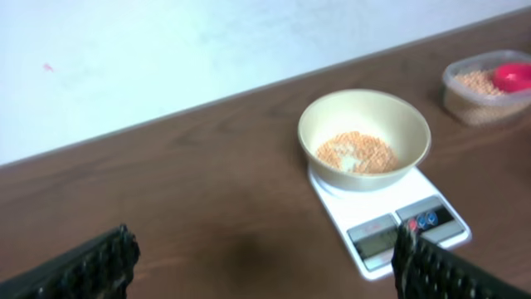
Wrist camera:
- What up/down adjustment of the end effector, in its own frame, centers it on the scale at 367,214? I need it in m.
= 0.162 down
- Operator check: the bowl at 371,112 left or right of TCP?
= right
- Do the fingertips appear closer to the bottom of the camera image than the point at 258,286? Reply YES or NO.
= NO
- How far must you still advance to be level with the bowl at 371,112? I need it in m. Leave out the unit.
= 0.322
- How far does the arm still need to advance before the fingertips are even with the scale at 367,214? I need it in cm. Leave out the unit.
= 21.3
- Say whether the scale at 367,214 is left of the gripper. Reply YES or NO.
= NO
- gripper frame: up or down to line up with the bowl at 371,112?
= down
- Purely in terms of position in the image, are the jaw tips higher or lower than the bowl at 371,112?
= lower
